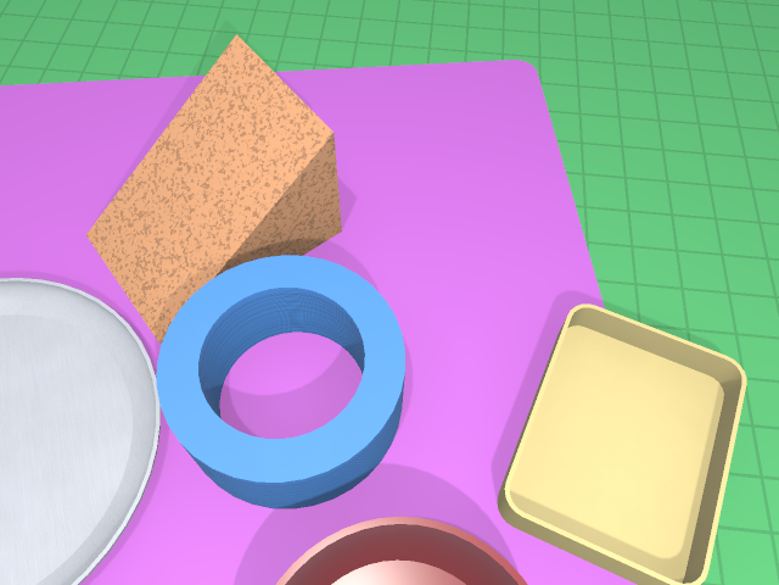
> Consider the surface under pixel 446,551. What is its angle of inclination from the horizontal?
About 80 degrees.
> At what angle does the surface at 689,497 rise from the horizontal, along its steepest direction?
About 0 degrees.
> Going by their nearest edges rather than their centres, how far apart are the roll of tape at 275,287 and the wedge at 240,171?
About 13 mm.
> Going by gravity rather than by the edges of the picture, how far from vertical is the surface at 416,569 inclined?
About 89 degrees.
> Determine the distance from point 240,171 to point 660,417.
About 252 mm.
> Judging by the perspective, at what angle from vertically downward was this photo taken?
About 30 degrees.
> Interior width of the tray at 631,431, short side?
About 88 mm.
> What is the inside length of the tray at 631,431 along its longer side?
About 114 mm.
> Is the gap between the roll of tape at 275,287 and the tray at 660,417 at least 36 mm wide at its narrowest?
Yes.
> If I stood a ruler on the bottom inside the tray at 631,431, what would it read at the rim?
About 20 mm.
